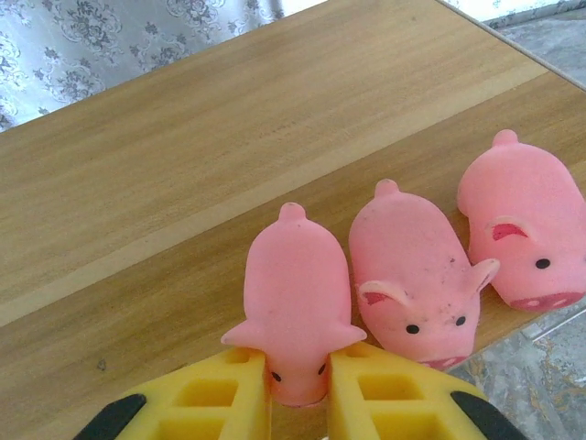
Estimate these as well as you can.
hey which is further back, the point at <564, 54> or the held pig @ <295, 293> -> the point at <564, 54>
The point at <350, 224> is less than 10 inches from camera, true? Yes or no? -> yes
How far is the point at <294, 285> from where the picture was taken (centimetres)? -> It's about 8.6 centimetres away.
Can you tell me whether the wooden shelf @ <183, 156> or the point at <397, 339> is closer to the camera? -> The nearer one is the point at <397, 339>.
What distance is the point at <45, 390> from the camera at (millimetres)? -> I'd say 111 millimetres.
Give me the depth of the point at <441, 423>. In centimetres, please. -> 5.7 centimetres or so.
